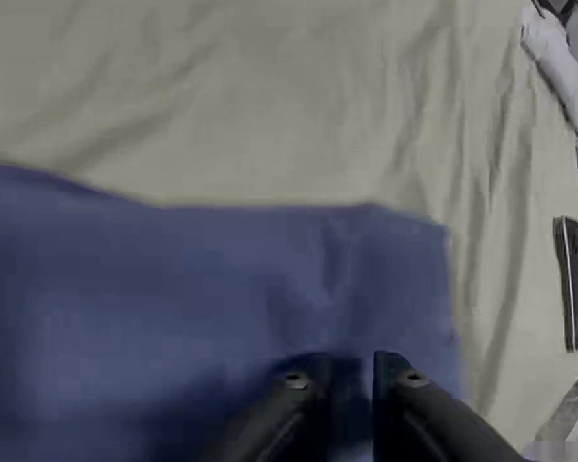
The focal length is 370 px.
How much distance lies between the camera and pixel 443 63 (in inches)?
10.90

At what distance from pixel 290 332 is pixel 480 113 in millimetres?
269

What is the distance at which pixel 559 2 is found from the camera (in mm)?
2913

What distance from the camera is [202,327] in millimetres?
134

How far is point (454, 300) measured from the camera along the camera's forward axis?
8.56 inches

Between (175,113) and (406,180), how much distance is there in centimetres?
14.4

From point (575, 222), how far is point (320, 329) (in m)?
0.394

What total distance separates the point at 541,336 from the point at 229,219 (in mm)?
296

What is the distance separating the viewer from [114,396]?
0.363 ft

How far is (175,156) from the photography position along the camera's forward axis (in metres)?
0.148

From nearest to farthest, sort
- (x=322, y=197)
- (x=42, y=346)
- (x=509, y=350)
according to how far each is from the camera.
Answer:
(x=42, y=346)
(x=322, y=197)
(x=509, y=350)

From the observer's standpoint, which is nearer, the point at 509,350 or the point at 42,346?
the point at 42,346

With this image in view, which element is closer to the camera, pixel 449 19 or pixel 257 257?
pixel 257 257

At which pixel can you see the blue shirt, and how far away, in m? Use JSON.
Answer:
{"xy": [101, 341], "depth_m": 0.113}

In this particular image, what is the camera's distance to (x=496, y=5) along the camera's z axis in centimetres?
42.8

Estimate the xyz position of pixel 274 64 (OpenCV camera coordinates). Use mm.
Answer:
(-10, -88, 183)

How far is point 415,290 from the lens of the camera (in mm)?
195

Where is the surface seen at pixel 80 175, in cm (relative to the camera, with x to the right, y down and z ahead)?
(-7.8, -1.8, 12.5)
